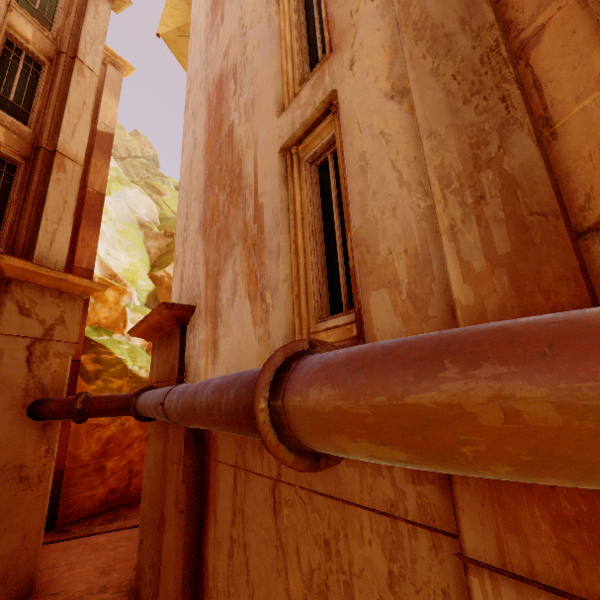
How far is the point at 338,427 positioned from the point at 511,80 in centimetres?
242

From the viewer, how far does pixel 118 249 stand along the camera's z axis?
20.5 metres

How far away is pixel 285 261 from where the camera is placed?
4.28 metres

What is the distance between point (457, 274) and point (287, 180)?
126 inches

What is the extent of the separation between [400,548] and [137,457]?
15.5m

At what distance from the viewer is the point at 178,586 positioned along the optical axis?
4.81 metres

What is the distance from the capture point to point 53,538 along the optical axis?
10440 millimetres

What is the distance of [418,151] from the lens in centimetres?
274

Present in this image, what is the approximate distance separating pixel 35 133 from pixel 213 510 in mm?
11351

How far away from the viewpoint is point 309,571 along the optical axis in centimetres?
305

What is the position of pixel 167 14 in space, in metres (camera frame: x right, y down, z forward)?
(-5.68, -12.25, 13.35)

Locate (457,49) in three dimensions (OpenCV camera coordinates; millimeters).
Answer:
(1199, -1910, 2379)

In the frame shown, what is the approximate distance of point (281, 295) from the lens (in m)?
4.20

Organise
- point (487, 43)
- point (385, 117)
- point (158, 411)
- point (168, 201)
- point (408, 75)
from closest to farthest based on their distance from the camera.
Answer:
point (487, 43)
point (408, 75)
point (385, 117)
point (158, 411)
point (168, 201)

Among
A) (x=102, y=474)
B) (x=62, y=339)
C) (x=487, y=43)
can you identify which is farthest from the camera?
(x=102, y=474)

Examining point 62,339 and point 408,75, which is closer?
point 408,75

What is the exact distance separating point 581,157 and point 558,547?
6.43 feet

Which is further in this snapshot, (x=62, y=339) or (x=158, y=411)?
(x=62, y=339)

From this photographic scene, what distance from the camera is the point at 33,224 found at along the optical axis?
8.76m

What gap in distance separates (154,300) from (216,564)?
1974 cm

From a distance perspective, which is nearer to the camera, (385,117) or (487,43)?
(487,43)

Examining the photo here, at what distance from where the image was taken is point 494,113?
210cm

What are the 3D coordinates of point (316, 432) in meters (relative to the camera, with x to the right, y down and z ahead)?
(0.08, 0.60, 1.45)
